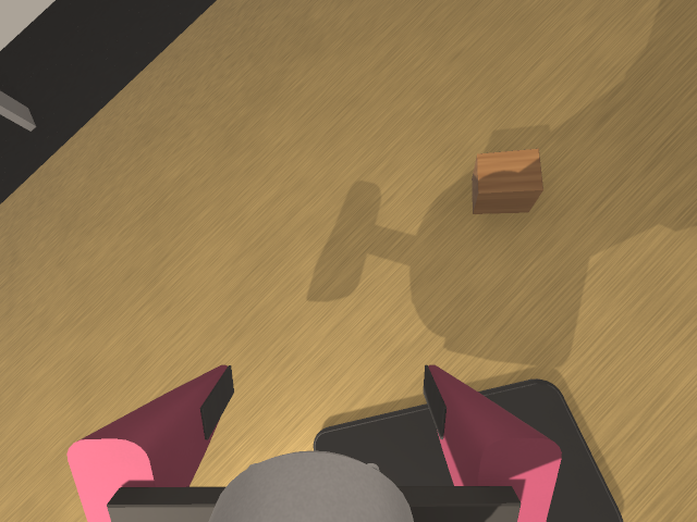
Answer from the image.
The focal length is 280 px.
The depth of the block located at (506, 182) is 16.8 centimetres.
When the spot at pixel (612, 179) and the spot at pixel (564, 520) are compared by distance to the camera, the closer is the spot at pixel (564, 520).
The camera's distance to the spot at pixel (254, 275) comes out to 23.1 centimetres.
